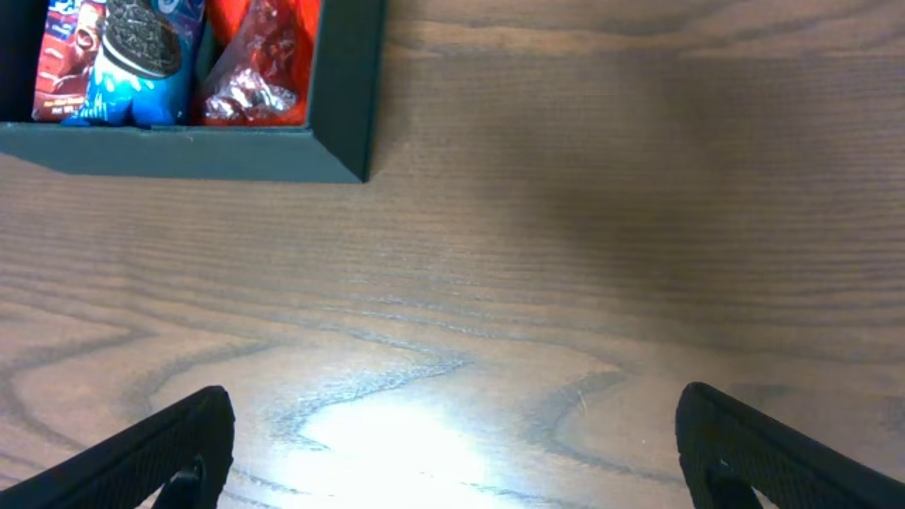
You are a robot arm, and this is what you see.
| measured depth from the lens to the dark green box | 22.8 cm |
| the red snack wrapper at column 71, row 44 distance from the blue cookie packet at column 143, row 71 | 7.4 cm |
